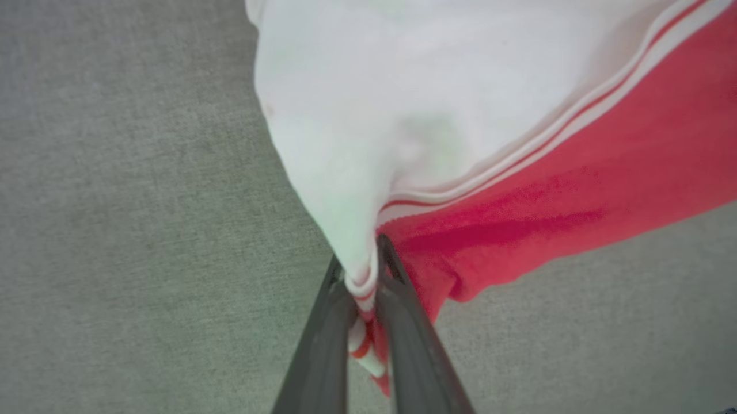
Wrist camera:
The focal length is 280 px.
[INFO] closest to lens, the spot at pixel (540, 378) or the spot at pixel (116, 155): The spot at pixel (116, 155).
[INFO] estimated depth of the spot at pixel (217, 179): 11.2 centimeters.
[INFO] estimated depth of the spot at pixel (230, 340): 12.0 centimeters.
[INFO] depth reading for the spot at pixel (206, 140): 11.1 centimeters.
